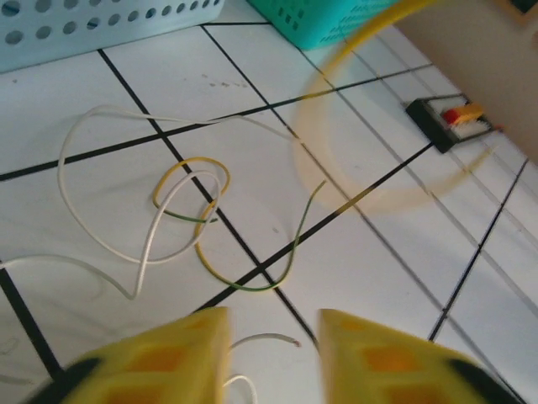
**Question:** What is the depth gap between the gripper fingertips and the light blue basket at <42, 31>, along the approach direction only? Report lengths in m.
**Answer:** 0.124 metres

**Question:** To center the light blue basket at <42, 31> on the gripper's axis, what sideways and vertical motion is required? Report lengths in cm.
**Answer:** left by 11.9 centimetres / up by 7.6 centimetres

